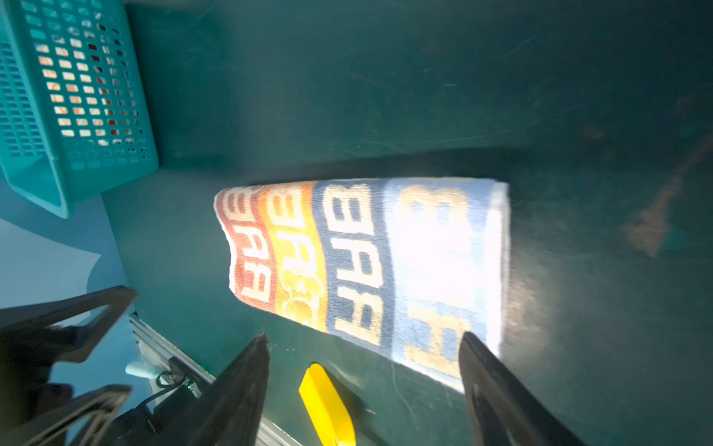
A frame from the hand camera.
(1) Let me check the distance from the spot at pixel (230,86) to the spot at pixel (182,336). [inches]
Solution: 18 in
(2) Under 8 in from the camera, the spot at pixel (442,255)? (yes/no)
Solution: yes
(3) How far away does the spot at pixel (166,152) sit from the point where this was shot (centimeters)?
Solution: 33 cm
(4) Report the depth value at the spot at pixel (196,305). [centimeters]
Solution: 40 cm
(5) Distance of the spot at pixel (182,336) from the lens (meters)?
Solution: 0.47 m
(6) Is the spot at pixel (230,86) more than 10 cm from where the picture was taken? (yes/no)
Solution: yes
